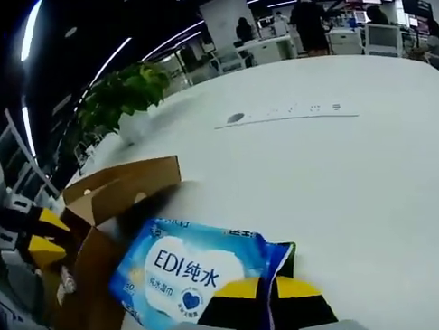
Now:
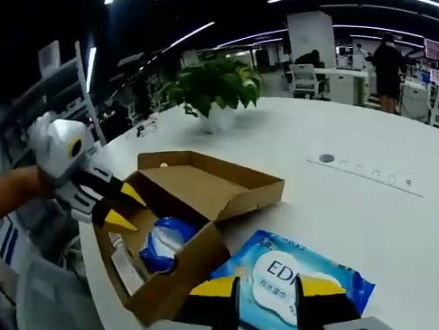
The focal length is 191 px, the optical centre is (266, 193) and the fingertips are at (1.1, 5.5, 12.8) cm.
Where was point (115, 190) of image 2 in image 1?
[34, 219]
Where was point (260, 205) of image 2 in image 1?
[150, 191]
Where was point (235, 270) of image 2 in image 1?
[129, 273]
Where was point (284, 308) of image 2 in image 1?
[174, 308]
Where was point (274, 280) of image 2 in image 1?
[161, 275]
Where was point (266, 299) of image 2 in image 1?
[156, 300]
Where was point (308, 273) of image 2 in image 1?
[198, 254]
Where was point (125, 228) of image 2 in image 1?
[52, 252]
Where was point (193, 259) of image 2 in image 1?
[91, 270]
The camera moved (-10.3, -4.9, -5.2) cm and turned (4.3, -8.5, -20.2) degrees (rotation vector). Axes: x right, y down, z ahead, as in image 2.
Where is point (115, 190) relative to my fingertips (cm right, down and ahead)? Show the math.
In image 1: (34, 219)
Lens distortion: too large to triangulate
Depth ≈ 20.5 cm
Right of the camera ≈ -21.1 cm
Down from the camera ≈ -0.5 cm
Offset = (right, down, depth) − fingertips = (-21.1, -0.5, 20.5) − (1.1, 5.5, 12.8) = (-22.2, -6.0, 7.7) cm
If I closed now, would that point be between the fingertips? no
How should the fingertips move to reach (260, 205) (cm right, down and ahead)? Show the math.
In image 1: (150, 191)
Lens distortion: too large to triangulate
Depth ≈ 28.6 cm
Right of the camera = (x − centre x) × depth ÷ focal length = (260 − 266) × 28.6 ÷ 191 = -0.9 cm
Down from the camera = (y − centre y) × depth ÷ focal length = (205 − 193) × 28.6 ÷ 191 = 1.8 cm
Offset = (right, down, depth) − fingertips = (-0.9, 1.8, 28.6) − (1.1, 5.5, 12.8) = (-2.0, -3.7, 15.8) cm
If I closed now, would that point be between the fingertips? no
